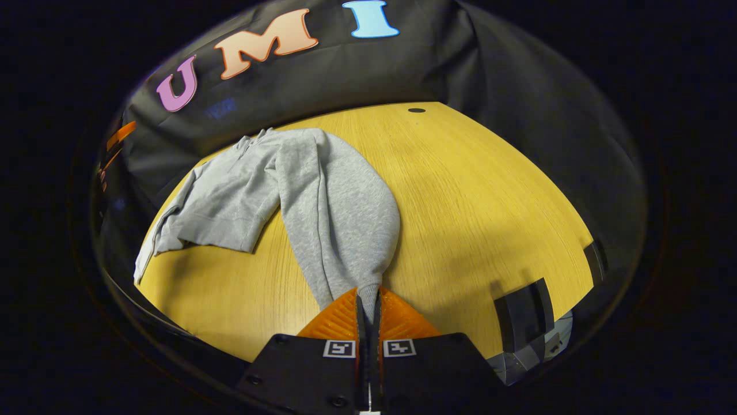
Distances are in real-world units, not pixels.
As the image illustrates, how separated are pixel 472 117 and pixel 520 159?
1.620 feet

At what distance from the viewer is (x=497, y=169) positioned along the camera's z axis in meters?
0.245

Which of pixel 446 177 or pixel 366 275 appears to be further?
pixel 446 177

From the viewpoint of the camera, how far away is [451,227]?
0.620 ft

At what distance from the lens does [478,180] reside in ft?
0.763

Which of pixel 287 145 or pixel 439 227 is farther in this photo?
pixel 287 145

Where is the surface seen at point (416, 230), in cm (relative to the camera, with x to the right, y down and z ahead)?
(5.1, 2.3, 19.4)

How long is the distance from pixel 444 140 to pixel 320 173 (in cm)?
24.7

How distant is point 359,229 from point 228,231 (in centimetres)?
21.3

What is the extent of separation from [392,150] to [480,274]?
0.264 m

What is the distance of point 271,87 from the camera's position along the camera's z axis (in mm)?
450

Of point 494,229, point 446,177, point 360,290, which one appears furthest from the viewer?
point 446,177

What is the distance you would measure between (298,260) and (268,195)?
152 millimetres

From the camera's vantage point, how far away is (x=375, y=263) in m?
0.160

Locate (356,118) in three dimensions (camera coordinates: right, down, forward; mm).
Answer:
(-38, -311, 477)

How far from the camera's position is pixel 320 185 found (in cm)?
25.1

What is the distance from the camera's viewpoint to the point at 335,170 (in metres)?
0.277

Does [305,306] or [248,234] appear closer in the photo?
[305,306]

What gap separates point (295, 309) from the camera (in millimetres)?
148

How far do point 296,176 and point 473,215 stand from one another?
25.0 centimetres

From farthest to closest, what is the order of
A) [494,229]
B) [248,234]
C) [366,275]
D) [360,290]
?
[248,234], [494,229], [366,275], [360,290]

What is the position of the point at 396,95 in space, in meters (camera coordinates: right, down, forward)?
(0.098, -0.478, 0.542)

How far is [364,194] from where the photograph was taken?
0.231 metres
